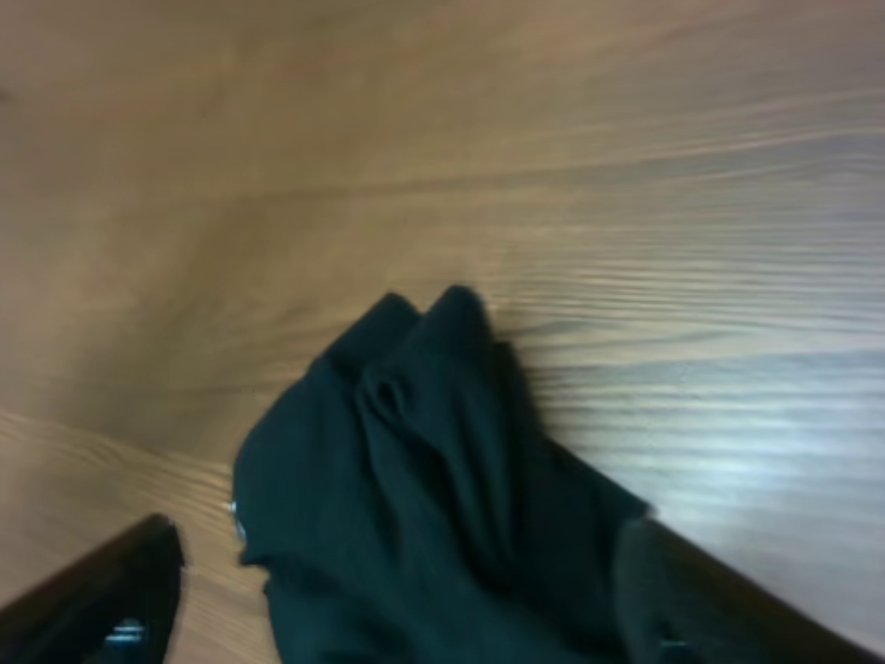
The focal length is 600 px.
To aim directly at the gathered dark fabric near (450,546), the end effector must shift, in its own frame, down.
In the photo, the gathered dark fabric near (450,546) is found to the right of the gripper.
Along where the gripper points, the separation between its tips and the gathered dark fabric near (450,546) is 9 cm.
